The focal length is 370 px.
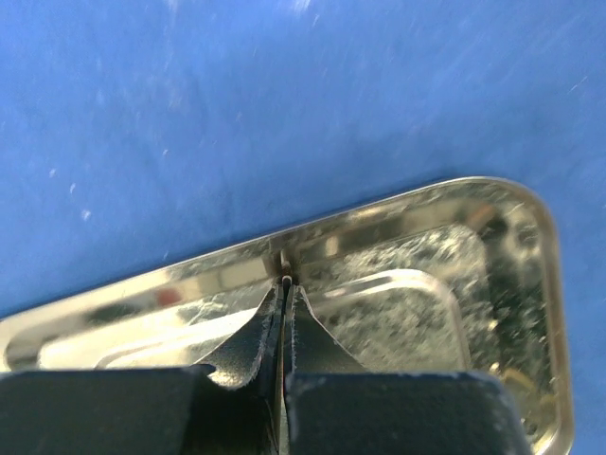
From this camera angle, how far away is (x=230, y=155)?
127mm

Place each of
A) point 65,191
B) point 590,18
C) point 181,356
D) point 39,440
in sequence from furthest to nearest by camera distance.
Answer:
1. point 181,356
2. point 65,191
3. point 590,18
4. point 39,440

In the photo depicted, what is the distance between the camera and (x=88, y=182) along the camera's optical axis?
0.132m

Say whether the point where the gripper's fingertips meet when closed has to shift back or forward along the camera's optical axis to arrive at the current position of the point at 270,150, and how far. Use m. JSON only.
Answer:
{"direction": "back", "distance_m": 0.022}

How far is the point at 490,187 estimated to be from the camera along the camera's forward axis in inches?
5.10

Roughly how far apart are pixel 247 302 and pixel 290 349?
7.3 cm

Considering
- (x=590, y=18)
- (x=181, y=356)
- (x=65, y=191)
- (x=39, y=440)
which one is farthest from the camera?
(x=181, y=356)

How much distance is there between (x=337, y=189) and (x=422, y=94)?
0.137 ft

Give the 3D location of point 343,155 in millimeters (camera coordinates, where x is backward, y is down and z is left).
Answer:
(-127, -26, -12)

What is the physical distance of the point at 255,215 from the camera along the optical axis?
0.136 m

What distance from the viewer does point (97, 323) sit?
158 mm

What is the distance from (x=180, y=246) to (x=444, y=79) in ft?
0.361

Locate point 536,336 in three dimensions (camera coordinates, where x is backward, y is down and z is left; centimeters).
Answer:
(-15.6, 4.5, -9.7)

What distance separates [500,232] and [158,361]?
0.155m

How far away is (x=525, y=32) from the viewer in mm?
112

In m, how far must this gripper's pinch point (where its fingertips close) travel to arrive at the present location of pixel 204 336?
0.045

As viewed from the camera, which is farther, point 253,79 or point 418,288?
point 418,288

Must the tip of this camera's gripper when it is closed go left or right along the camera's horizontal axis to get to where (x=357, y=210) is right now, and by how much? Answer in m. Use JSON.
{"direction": "right", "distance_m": 0.026}

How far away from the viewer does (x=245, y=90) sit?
11.9cm

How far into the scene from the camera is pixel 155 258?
14.3 cm

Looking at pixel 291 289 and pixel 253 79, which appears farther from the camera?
pixel 291 289

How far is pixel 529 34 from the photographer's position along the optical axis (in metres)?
0.112

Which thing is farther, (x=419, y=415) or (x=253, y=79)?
(x=253, y=79)

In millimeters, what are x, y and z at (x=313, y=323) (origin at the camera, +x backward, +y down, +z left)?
(-102, 26, -1)

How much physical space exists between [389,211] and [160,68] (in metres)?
0.091

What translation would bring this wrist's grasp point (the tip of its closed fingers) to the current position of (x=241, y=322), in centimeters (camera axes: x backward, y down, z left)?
(-1.0, 1.5, 2.1)

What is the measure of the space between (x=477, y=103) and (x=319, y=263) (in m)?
0.079
